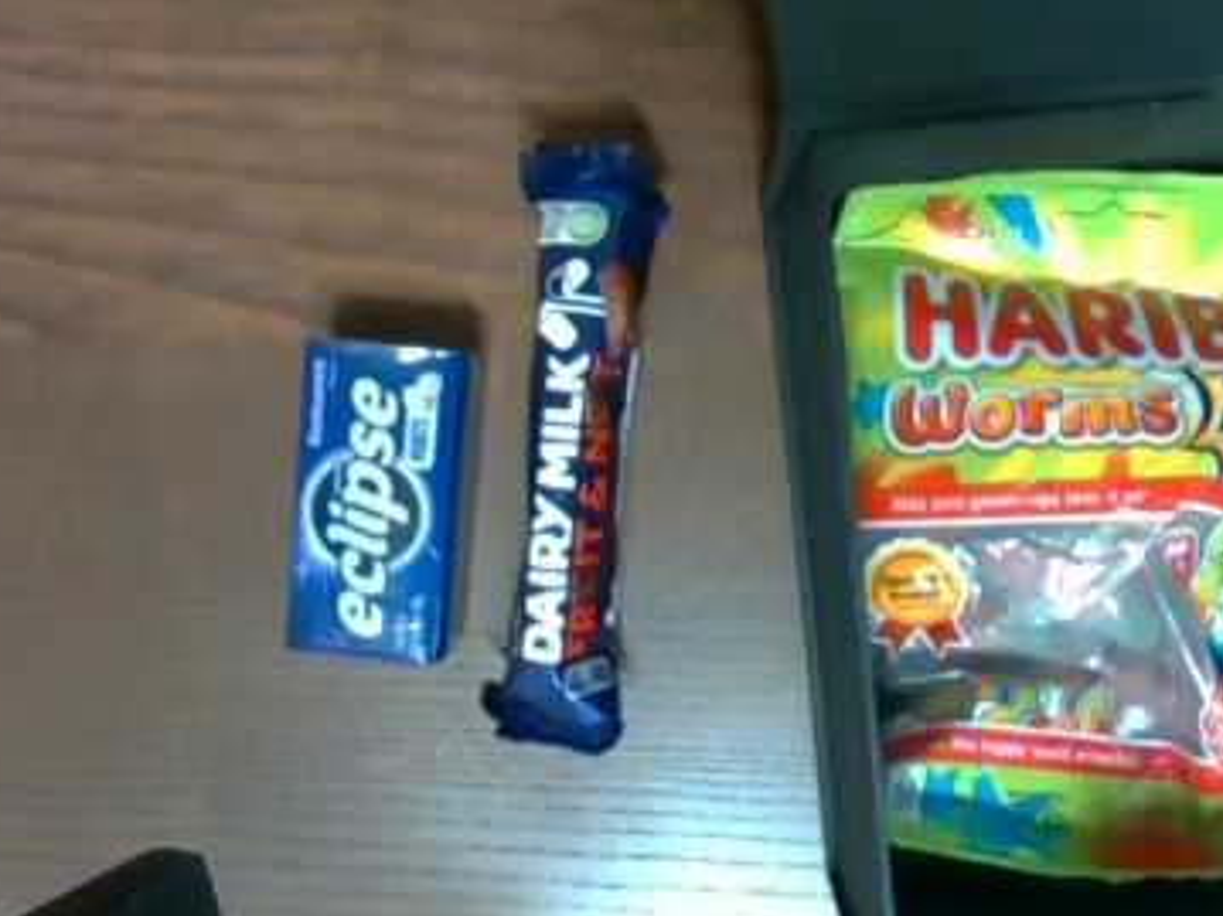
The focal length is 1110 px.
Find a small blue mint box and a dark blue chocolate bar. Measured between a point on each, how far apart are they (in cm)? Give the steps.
Small blue mint box: at (379, 389), depth ≈ 26.1 cm
Dark blue chocolate bar: at (591, 185), depth ≈ 25.6 cm
Gap in the image plane ≈ 6.9 cm
Depth gap = 26.1 - 25.6 = 0.5 cm
Total distance = √(gap in the image plane² + depth gap²) = √(6.9² + 0.5²) = 6.9 cm
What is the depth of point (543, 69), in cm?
27.5
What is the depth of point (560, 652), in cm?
26.4
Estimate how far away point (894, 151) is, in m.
0.21
